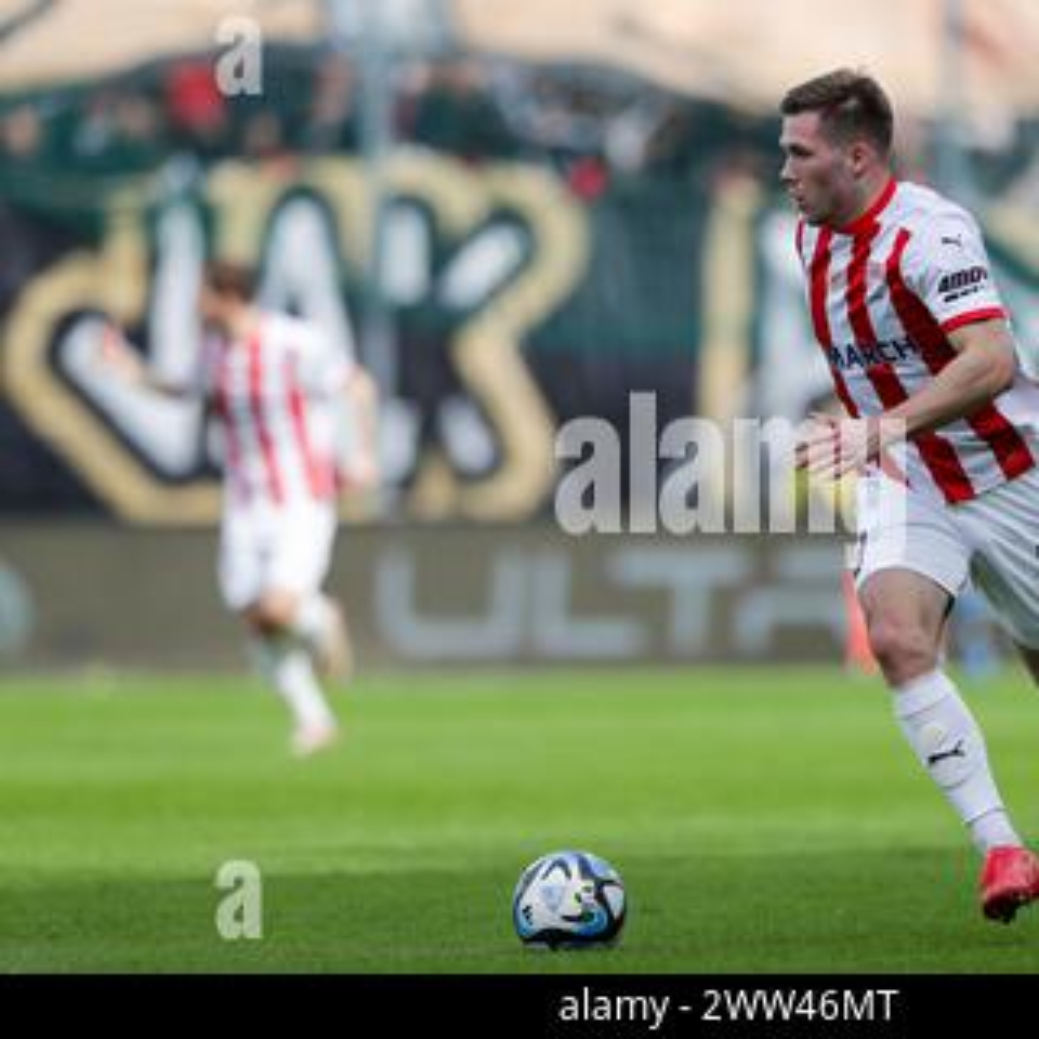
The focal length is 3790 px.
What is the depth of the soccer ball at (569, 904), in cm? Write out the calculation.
Endpoints: (511, 901), (628, 901)
Actual span ~ 29.8 cm
Span in the image = 628 - 511 = 117 px
Distance from the camera = focal length * actual span / span in the image = 3790 * 29.8 / 117 = 965.3 cm
